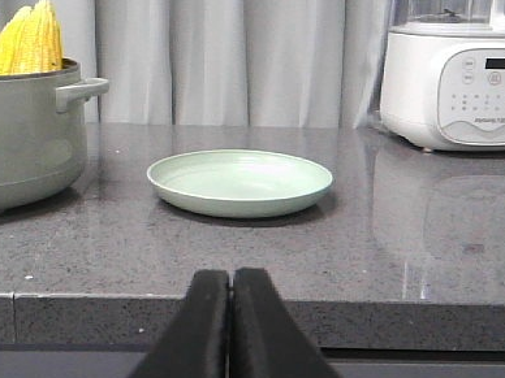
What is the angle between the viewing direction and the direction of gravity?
73°
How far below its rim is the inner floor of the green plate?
2.2 cm
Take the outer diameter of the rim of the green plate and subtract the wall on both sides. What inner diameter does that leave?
18.8 cm
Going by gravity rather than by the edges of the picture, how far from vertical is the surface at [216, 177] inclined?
83°
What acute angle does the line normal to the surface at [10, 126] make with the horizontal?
5°
